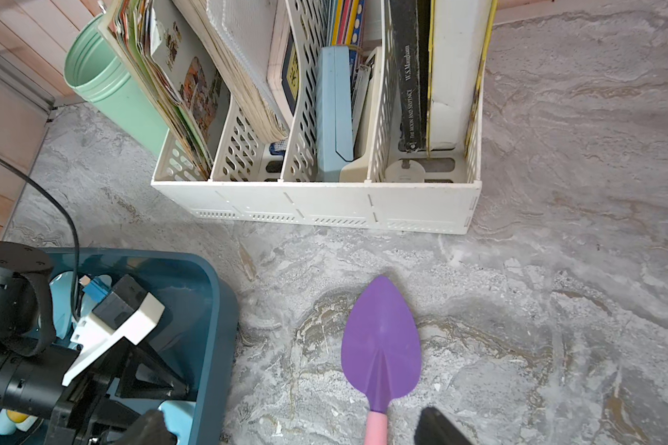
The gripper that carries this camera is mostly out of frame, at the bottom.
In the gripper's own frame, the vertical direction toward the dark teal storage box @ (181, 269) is down.
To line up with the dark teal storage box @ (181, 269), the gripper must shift left.
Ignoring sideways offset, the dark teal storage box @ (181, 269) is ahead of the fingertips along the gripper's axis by 25.8 cm.
